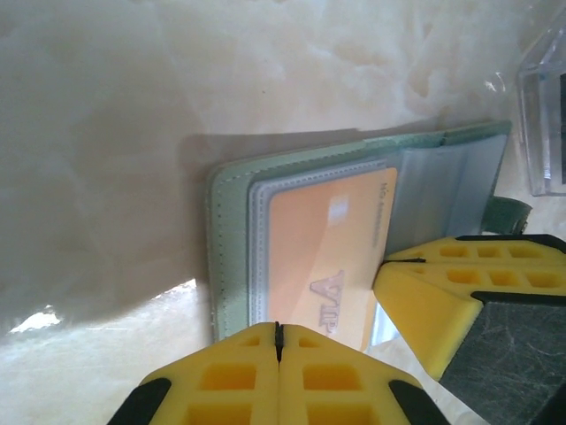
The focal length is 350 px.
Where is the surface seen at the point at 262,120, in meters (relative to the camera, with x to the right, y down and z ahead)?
(-0.004, -0.026, 0.096)

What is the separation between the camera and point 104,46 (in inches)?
2.73

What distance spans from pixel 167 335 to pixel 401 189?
96 millimetres

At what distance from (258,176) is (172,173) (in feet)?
0.07

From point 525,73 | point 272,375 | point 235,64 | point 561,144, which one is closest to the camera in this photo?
point 272,375

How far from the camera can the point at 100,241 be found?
83 mm

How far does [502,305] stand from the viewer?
0.334 ft

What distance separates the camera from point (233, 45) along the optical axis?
8.4 centimetres

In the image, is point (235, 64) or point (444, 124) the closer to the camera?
point (235, 64)

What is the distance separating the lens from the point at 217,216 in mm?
93

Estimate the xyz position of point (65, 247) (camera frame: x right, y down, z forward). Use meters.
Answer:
(-0.048, 0.007, 0.079)

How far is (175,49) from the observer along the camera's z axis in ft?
0.25

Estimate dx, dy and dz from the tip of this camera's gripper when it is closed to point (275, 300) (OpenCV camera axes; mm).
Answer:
(-1, -7, 18)

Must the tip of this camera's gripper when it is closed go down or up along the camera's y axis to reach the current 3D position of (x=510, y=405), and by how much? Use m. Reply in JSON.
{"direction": "down", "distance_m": 0.027}

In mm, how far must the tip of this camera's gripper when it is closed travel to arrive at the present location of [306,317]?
30

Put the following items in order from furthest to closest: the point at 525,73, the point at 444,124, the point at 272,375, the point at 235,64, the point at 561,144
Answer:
the point at 561,144 → the point at 525,73 → the point at 444,124 → the point at 235,64 → the point at 272,375

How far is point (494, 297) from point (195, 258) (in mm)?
91

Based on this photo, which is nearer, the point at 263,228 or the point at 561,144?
the point at 263,228

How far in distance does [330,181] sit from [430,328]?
61mm

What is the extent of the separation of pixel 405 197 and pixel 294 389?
0.313 ft

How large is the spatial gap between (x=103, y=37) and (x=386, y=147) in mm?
91

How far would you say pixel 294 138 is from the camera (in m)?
0.10

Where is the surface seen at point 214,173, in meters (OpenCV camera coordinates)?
(-0.016, -0.011, 0.091)

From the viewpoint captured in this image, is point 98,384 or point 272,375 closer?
point 272,375

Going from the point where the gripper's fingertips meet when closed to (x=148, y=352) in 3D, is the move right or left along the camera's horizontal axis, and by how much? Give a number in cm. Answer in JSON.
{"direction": "left", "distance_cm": 3.9}

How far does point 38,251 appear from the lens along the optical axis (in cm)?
7.6

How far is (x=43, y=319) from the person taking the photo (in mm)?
82
